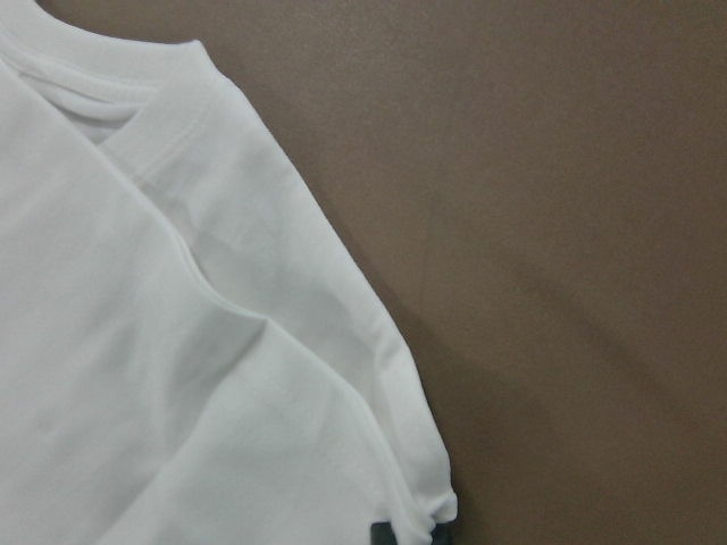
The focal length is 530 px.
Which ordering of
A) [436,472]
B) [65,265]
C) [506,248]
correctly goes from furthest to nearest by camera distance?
1. [65,265]
2. [506,248]
3. [436,472]

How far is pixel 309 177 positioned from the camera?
0.631 ft

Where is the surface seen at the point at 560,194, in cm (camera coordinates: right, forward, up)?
(6.5, 17.5, 2.5)

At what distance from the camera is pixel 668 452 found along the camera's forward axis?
0.156 m

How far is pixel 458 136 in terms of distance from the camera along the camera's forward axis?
0.184 m

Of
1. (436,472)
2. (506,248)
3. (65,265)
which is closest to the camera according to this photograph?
(436,472)

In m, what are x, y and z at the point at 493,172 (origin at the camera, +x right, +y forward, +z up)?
(0.044, 0.180, 0.034)

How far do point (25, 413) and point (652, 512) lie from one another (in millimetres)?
214

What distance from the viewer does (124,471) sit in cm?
18.1

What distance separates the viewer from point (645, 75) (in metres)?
0.176

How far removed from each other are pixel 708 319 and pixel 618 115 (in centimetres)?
7.2

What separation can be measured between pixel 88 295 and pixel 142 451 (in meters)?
0.061

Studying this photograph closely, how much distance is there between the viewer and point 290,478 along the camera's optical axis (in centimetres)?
16.7

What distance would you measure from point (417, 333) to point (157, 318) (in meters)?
0.092

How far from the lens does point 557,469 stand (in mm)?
160

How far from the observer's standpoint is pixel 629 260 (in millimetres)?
167

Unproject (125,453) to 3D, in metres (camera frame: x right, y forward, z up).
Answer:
(-0.083, 0.182, -0.063)

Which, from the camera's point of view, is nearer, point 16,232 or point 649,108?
point 649,108

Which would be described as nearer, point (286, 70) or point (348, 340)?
point (348, 340)

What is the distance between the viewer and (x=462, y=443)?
166 millimetres

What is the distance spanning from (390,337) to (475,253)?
0.040 meters

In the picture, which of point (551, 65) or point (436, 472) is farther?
point (551, 65)

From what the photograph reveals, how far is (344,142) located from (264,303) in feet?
0.214
